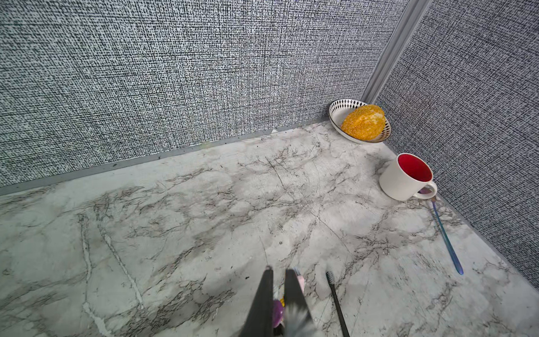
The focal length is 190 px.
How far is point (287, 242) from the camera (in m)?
0.36
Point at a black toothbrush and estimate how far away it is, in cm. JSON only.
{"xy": [330, 276], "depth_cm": 33.2}
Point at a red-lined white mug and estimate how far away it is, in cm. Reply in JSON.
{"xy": [407, 176], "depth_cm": 41.0}
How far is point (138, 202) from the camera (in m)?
0.37
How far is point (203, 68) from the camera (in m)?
0.40
